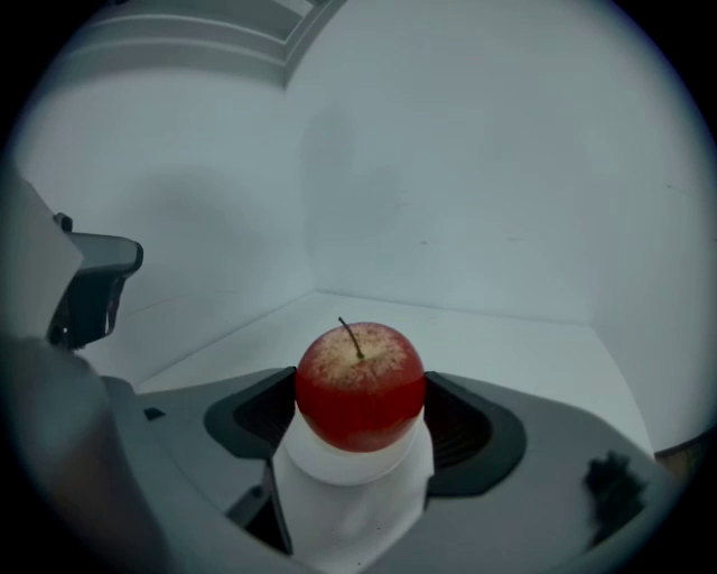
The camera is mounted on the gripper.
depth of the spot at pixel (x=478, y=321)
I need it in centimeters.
The camera is 30.2 cm from the spot at pixel (x=478, y=321).

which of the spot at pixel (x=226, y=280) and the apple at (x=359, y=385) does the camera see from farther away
My answer is the spot at pixel (x=226, y=280).

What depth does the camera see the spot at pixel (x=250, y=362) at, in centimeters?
The spot at pixel (x=250, y=362) sits about 28.5 cm away.

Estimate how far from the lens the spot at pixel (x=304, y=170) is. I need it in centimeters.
It's 47.8 cm away.

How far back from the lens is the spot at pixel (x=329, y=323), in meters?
Estimated at 0.396 m.

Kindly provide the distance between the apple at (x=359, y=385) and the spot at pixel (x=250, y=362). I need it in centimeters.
Roughly 33.1 cm in a straight line.

